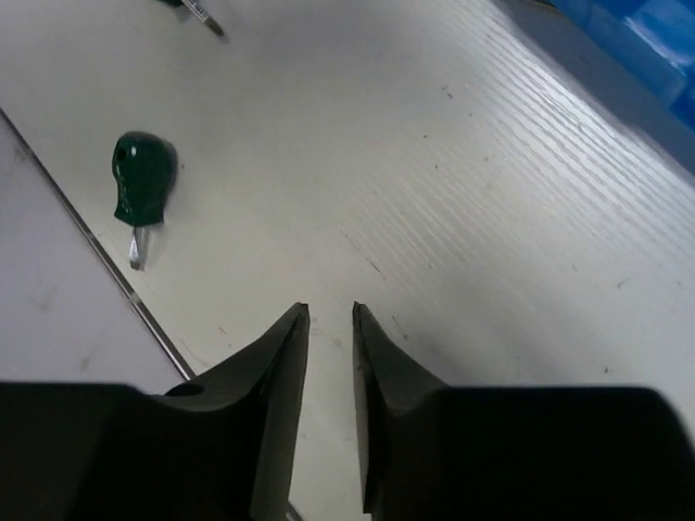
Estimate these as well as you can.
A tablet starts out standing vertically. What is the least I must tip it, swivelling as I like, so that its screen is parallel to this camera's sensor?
66 degrees
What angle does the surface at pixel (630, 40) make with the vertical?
3 degrees
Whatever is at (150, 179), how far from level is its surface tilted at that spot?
70 degrees
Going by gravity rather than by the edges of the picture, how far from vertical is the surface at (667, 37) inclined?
82 degrees
